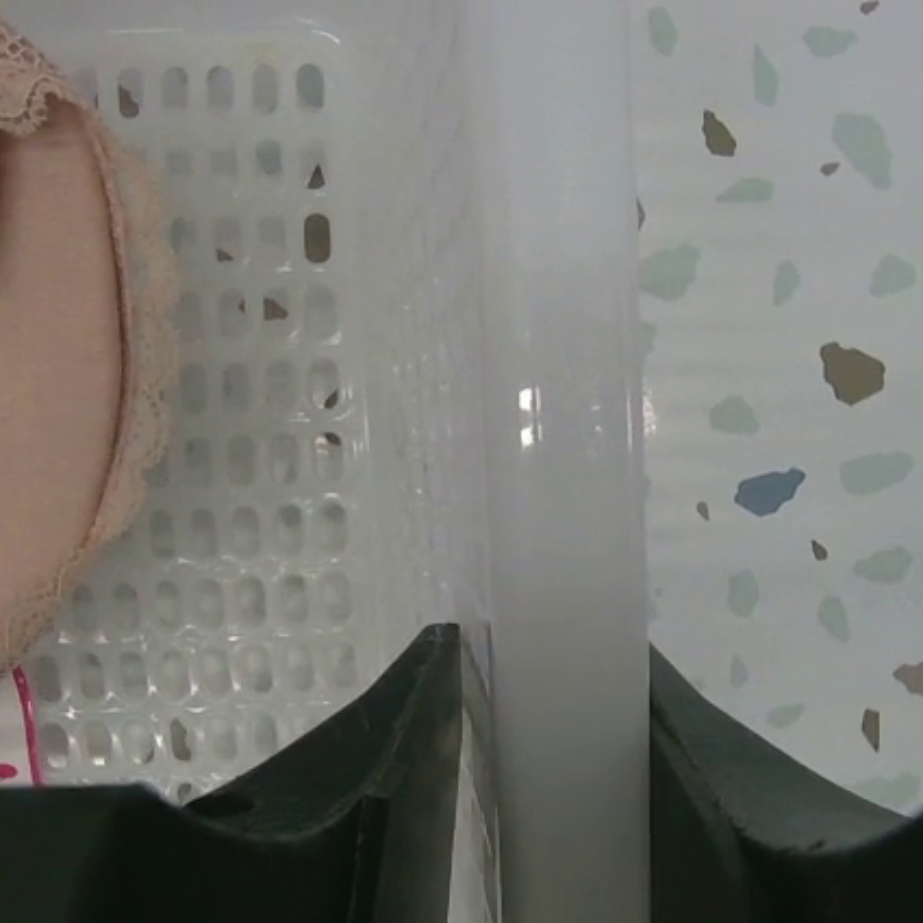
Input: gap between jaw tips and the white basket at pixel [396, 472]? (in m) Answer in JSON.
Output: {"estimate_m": 0.069}
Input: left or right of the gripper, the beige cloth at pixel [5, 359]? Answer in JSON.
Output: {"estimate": "left"}
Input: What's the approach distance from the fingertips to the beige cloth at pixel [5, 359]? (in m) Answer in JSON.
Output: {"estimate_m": 0.046}
